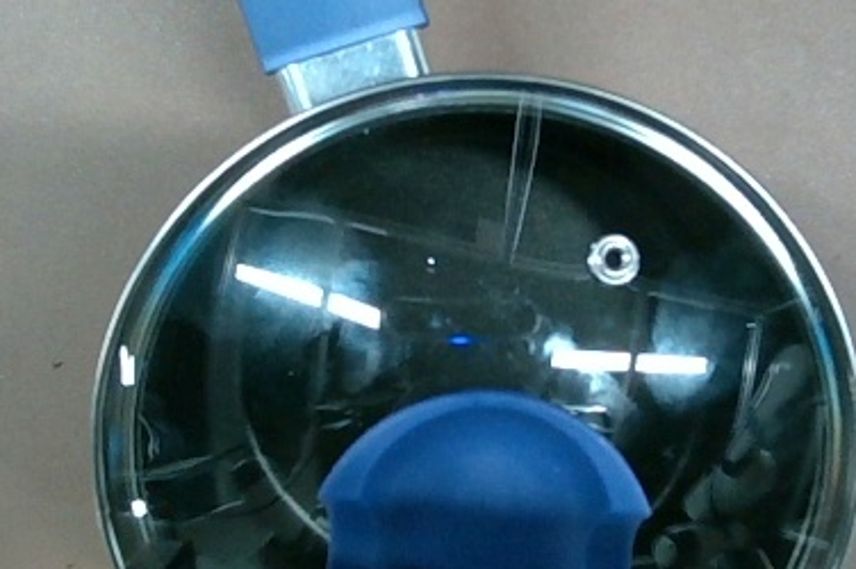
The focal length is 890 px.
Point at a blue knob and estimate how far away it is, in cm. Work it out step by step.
Location: (488, 515)
Opposite edges: (329, 559), (630, 564)
Span in the image = sqrt((630 - 329)^2 + (564 - 559)^2) = 301 px
Real span ≈ 5.2 cm
Depth = focal length * real span / span in the image = 890 * 5.2 / 301 = 15.4 cm
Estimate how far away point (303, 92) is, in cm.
19.1
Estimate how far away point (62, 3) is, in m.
0.261
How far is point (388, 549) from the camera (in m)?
0.154
